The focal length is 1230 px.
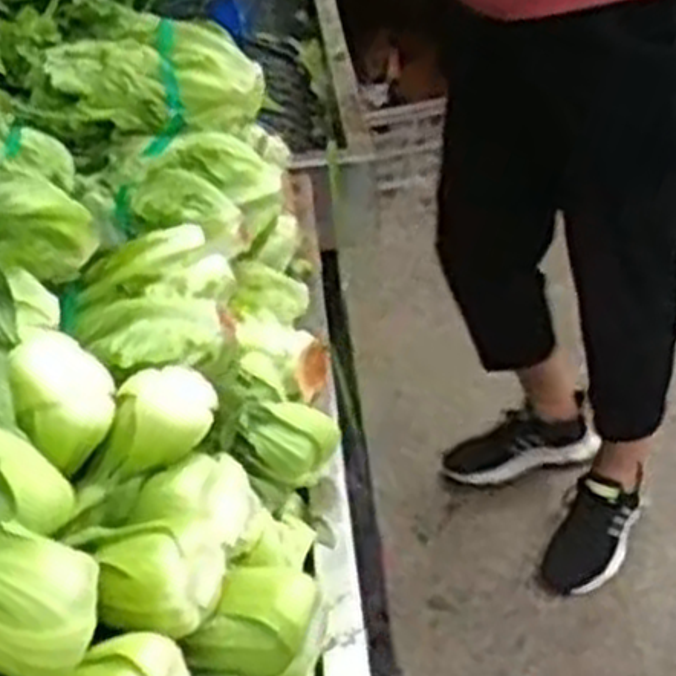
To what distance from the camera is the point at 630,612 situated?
168.3 centimetres

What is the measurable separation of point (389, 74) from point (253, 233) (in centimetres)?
168.5

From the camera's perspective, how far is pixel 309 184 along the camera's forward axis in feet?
3.787

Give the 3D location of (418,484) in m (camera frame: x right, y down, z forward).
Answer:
(0.123, 0.222, 1.898)

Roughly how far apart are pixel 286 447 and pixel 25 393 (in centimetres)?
20.5

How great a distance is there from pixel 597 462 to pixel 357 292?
479 millimetres

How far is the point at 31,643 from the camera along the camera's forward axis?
0.530 meters

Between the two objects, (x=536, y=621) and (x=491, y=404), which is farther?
(x=491, y=404)

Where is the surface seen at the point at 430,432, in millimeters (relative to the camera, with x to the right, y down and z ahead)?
(148, 149, 1979)

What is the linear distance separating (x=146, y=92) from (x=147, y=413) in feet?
1.300

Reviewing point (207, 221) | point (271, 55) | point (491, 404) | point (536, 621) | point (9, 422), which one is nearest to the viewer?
point (9, 422)

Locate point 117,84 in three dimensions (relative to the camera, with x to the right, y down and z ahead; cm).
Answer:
(-17.6, -20.2, 96.8)

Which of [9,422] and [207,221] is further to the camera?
[207,221]

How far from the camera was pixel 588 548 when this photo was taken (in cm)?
176.4

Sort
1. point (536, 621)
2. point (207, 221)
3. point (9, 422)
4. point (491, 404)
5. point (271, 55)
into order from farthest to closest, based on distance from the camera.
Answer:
point (491, 404) > point (536, 621) > point (271, 55) > point (207, 221) > point (9, 422)

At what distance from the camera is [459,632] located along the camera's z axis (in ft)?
5.503

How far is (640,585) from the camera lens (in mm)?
1718

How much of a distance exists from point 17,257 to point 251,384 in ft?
0.553

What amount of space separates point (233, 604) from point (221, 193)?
15.51 inches

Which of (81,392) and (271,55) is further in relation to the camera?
(271,55)

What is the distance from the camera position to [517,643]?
5.476 ft

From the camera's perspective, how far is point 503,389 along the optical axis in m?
1.995

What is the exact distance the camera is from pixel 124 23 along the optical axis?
1.044 m
